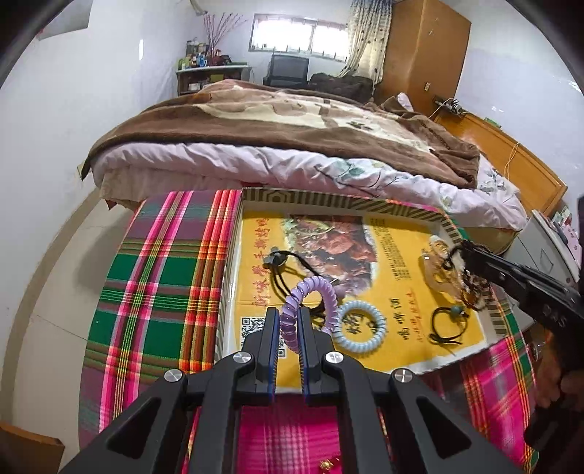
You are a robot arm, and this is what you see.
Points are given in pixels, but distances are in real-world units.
The distance from point (172,186) to point (210,261) is 43.5 cm.
Seen from the camera, point (455,346) lies at a depth of 19.0 cm.
The z-distance from the camera to point (168,284) is 20.6 cm.
The actual distance between point (160,128) and point (275,419) is close to 74.0 cm.
Taking depth into account, point (168,284) and point (318,216) are 20.8 cm apart.
Of the two, point (172,186) and point (318,216), the one nearest the camera is point (318,216).
